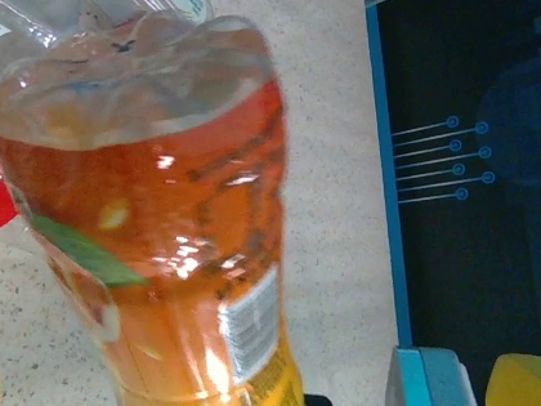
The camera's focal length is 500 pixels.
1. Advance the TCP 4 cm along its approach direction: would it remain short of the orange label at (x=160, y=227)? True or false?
false
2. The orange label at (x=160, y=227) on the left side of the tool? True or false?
true
